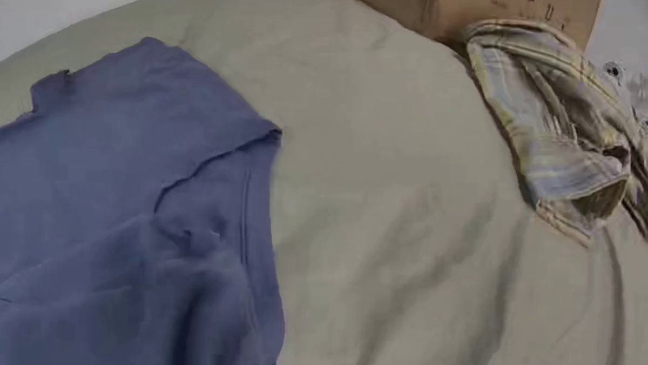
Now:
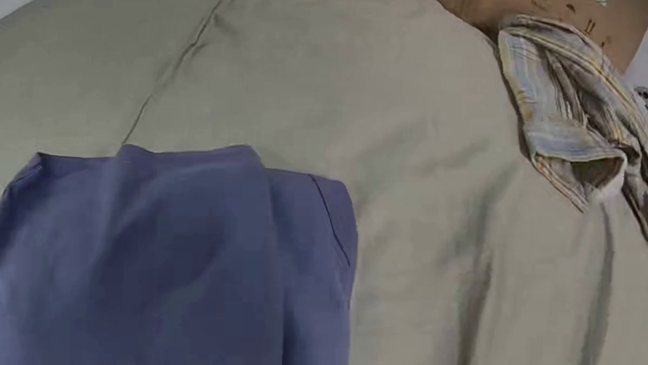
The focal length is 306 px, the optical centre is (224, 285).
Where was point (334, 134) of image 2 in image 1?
[329, 252]
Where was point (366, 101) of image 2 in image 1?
[357, 190]
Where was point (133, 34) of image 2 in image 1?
[76, 124]
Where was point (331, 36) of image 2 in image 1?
[299, 97]
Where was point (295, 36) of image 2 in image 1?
[259, 105]
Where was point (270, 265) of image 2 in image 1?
out of view
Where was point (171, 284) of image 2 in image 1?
out of view
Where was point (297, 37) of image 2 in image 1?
[262, 106]
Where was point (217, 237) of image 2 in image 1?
out of view
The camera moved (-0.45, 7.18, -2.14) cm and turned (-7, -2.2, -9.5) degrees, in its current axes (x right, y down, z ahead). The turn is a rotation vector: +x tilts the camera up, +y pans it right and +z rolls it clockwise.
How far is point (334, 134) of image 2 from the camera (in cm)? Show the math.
In image 1: (329, 252)
Lens distortion: too large to triangulate
Depth ~ 17.8 cm
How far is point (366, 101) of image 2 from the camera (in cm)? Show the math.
In image 1: (357, 190)
Lens distortion: too large to triangulate
Depth ~ 18.9 cm
